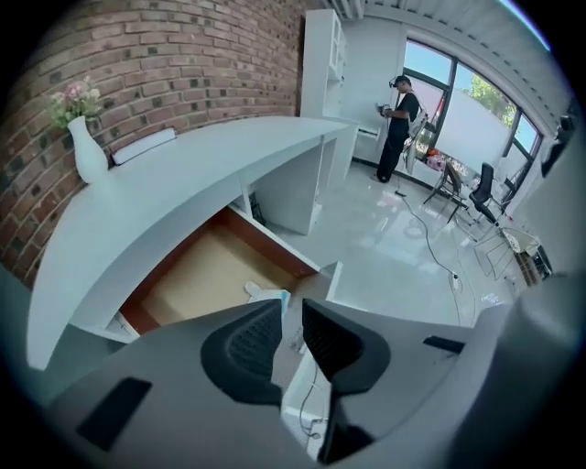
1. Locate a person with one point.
(400, 120)
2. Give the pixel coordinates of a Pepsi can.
I can't answer that: there isn't a Pepsi can in the photo.
